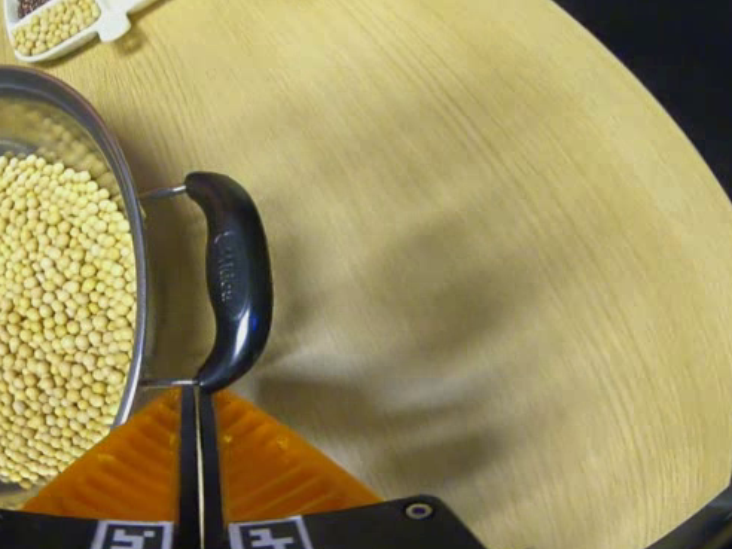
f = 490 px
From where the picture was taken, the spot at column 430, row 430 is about 17.7 centimeters away.
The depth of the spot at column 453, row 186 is 20.0 centimeters.
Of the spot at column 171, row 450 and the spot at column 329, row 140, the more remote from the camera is the spot at column 329, row 140.
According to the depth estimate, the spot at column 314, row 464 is 10.6 centimeters from the camera.
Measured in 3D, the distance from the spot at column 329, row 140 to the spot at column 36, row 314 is 16.8 centimeters.
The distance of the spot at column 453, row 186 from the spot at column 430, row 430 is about 11.1 centimeters.
